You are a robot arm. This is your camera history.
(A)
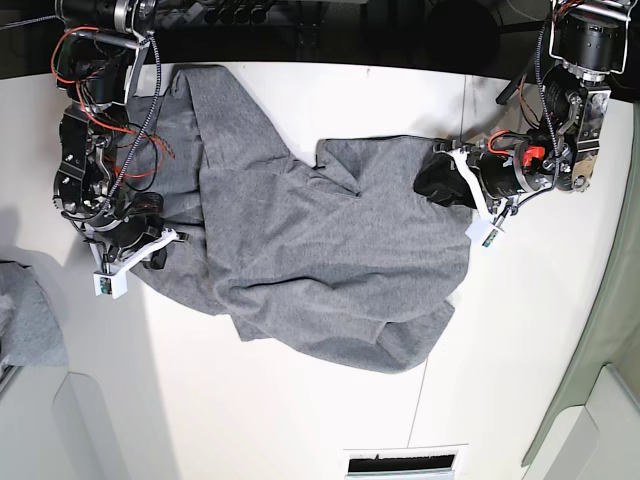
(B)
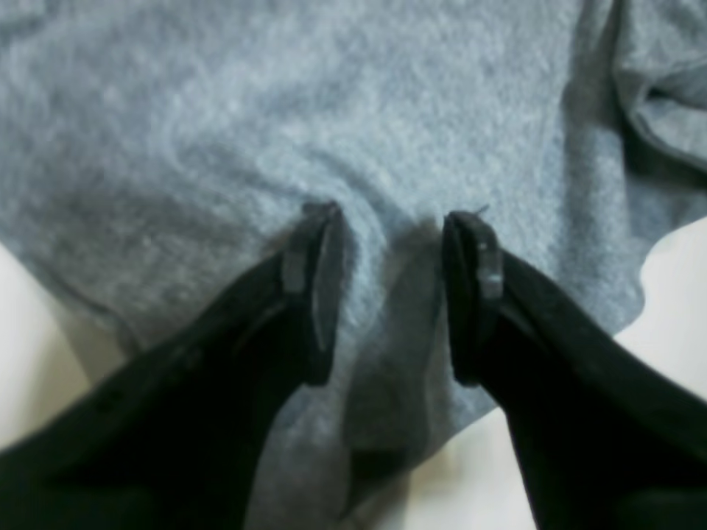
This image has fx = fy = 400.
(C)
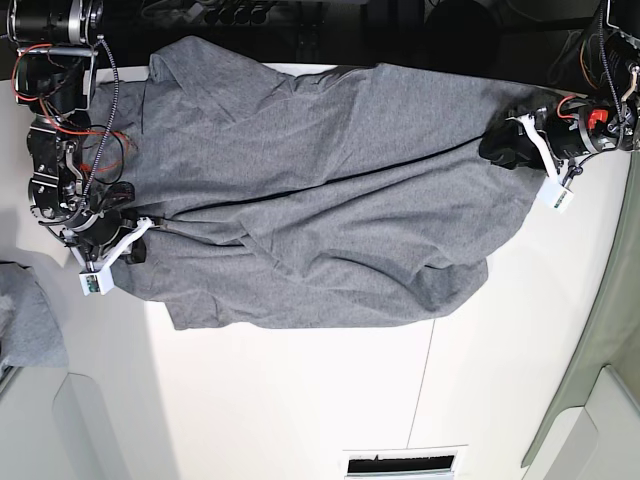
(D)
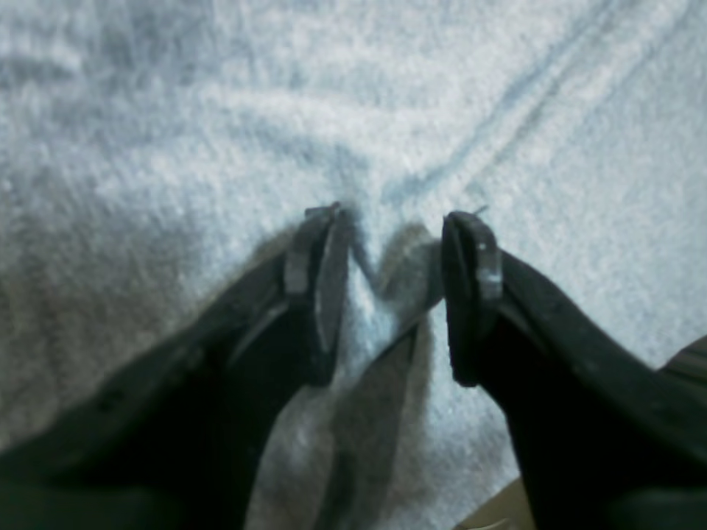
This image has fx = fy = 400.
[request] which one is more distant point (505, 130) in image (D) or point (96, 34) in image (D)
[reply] point (505, 130) in image (D)
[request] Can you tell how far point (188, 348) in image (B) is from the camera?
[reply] 0.068 meters
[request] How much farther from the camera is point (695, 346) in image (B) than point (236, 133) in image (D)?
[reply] 0.054 meters
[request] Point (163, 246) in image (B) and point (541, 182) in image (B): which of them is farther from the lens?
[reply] point (541, 182) in image (B)
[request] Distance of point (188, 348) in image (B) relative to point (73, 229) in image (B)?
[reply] 0.058 meters
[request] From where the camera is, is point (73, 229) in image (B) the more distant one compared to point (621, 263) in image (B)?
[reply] no
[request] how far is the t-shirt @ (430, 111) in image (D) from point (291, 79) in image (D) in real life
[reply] 0.042 meters
